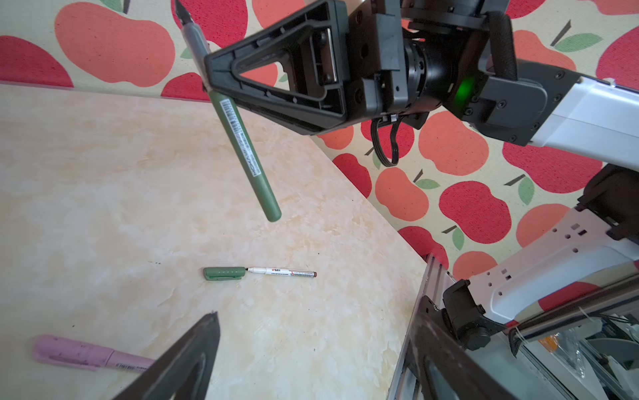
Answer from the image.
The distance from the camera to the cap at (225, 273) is 32.7 centimetres.
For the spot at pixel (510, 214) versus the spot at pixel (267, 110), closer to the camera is the spot at pixel (267, 110).
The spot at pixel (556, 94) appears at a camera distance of 17.8 centimetres.
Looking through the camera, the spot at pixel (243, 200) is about 44.8 centimetres away.
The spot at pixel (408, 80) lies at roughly 16.1 centimetres from the camera.
